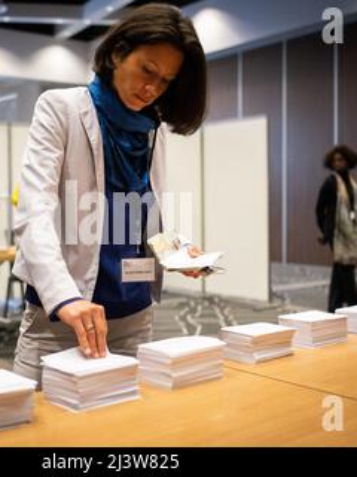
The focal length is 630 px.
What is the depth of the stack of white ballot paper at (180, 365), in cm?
129.2
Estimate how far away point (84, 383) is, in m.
1.133
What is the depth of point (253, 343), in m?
1.536
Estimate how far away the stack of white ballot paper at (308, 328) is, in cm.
166.7
